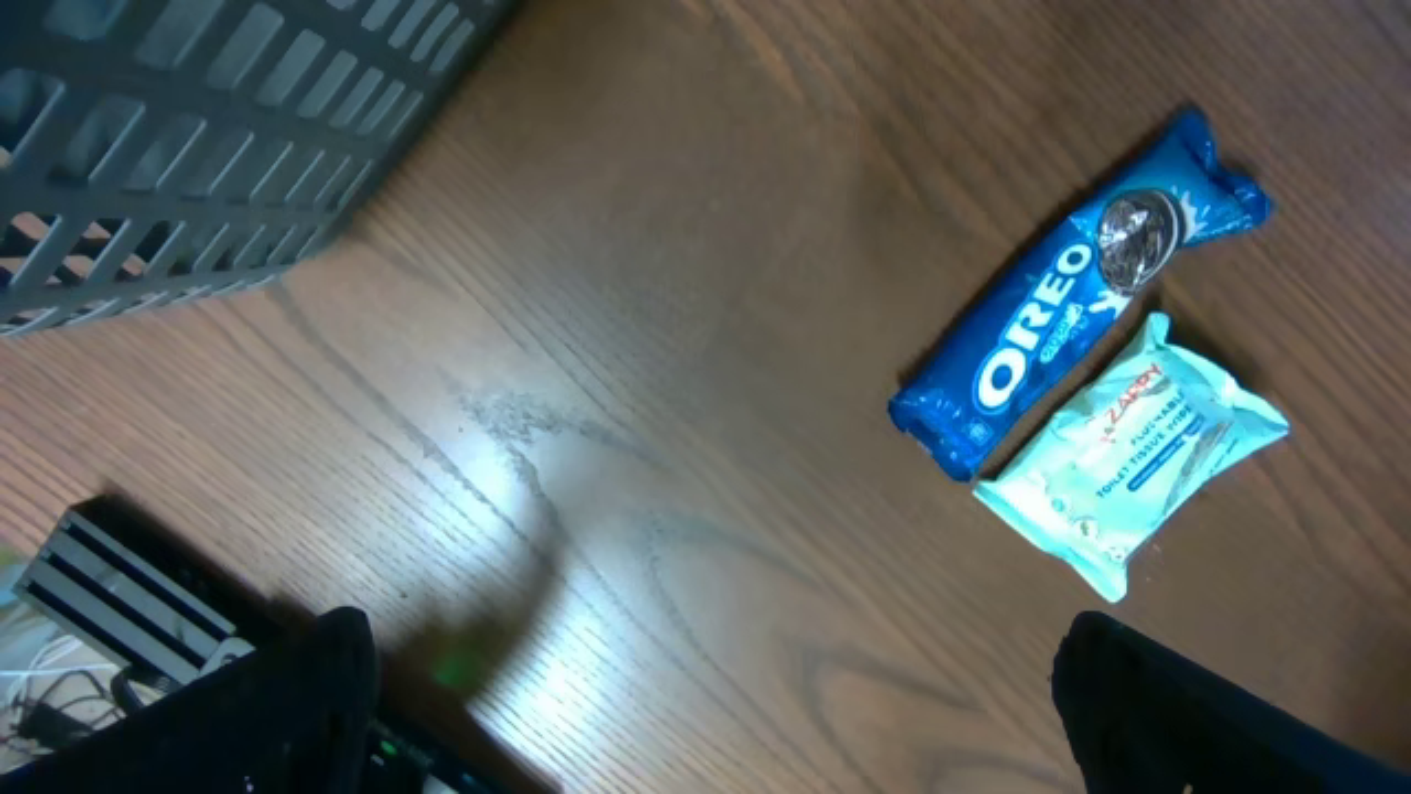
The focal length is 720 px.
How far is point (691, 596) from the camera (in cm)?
38.2
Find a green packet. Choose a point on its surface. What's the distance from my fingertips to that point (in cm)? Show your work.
Where the fingertips would meet: at (703, 651), depth ≈ 9.5 cm
Green packet: at (1162, 422), depth ≈ 32.3 cm
Ahead = object depth - fingertip depth = 32.3 - 9.5 = 22.8 cm
Right of the fingertips ≈ 20.6 cm
Down from the fingertips ≈ -2.3 cm
Straight-line distance = sqrt(ahead^2 + right^2 + down^2) = sqrt(22.8^2 + 20.6^2 + (-2.3)^2) = 30.8 cm
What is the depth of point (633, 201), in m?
0.352
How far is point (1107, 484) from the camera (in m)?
0.330
